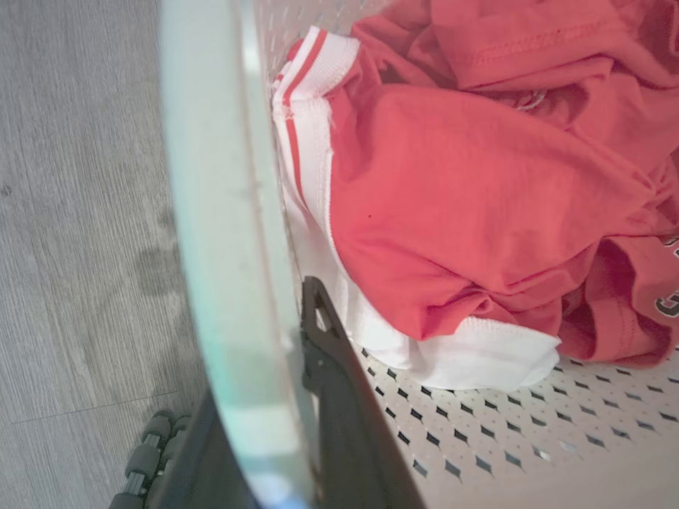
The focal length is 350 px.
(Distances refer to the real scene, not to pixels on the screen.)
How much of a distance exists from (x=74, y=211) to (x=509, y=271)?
1.180 feet

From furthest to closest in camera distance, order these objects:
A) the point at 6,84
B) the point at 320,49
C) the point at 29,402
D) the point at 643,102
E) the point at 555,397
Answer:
1. the point at 29,402
2. the point at 6,84
3. the point at 555,397
4. the point at 643,102
5. the point at 320,49

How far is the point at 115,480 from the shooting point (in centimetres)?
34.5

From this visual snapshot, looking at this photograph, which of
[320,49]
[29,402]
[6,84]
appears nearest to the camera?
[320,49]

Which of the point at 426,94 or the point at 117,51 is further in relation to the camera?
the point at 117,51

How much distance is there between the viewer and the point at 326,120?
0.130 metres

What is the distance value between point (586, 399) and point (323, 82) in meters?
0.192

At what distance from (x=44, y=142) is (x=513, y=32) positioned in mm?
378

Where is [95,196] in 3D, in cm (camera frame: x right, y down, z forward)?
(-23.2, -5.6, 30.4)

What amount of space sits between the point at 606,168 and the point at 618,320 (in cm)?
8.1

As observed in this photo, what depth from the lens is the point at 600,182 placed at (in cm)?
15.4

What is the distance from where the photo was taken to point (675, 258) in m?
0.199

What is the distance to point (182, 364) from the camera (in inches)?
13.60

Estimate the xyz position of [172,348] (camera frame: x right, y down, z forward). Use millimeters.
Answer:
(-170, 97, 339)

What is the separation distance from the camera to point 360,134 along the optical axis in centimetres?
14.5

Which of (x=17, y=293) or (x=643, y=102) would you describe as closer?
(x=643, y=102)

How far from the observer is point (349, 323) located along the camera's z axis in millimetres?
165

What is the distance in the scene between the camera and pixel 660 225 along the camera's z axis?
7.95 inches

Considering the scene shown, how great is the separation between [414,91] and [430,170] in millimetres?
32

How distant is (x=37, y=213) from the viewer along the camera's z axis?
11.63 inches

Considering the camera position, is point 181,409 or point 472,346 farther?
point 181,409

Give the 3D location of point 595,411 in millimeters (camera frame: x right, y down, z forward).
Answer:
(119, 73, 173)

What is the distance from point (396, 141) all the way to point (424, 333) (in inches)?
3.50
